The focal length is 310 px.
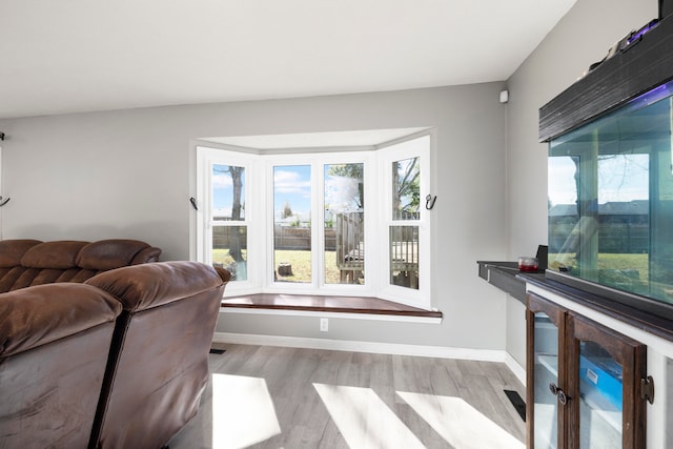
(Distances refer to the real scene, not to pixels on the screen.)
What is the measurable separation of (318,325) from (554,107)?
2473 millimetres

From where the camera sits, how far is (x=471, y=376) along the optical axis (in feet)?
7.86

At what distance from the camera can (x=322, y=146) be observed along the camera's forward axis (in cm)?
335

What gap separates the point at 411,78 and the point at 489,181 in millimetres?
1072

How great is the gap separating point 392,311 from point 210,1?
2525 millimetres

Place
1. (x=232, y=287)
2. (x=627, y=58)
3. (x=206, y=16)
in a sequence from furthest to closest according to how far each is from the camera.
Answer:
(x=232, y=287), (x=206, y=16), (x=627, y=58)

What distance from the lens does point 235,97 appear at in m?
2.94

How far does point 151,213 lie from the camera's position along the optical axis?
318 cm

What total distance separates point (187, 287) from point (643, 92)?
5.31 feet

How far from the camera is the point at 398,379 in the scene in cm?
237

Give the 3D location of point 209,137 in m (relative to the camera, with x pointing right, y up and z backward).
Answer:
(-1.25, 0.86, -3.10)

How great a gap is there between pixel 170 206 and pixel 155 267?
2100mm

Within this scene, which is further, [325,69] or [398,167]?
[398,167]

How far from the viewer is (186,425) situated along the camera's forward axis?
1.82 meters

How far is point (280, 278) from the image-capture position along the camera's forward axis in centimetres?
351

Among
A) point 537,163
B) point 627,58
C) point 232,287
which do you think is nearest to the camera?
point 627,58

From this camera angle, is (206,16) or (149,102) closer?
(206,16)

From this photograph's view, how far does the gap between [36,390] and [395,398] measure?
1.90 metres

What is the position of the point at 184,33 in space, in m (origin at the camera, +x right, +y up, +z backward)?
(-0.93, 1.18, -1.92)

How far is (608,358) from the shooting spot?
0.84 metres

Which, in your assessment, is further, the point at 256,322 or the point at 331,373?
the point at 256,322

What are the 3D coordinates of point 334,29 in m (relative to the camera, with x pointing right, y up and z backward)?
(-0.01, 1.18, -1.91)

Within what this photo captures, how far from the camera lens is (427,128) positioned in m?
2.76
